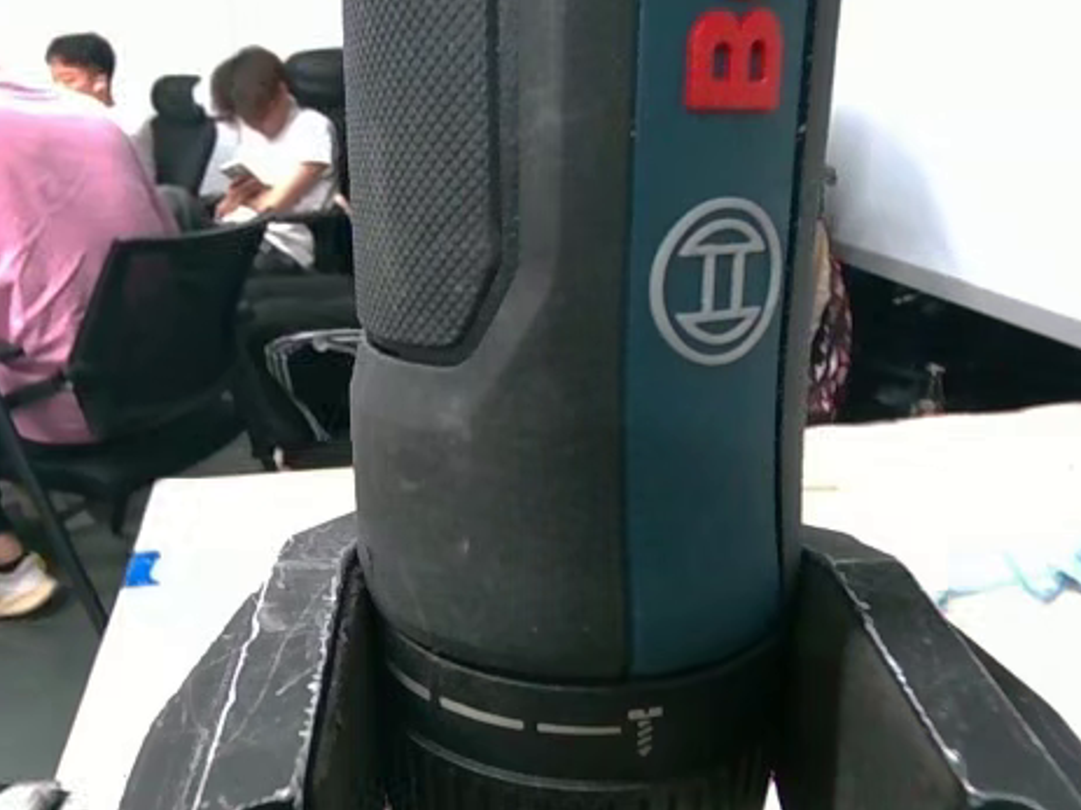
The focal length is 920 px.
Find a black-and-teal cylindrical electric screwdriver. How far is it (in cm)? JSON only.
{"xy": [589, 61], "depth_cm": 5.7}
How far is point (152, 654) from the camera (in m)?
0.47
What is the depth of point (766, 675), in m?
0.08
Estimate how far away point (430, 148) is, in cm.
6.2
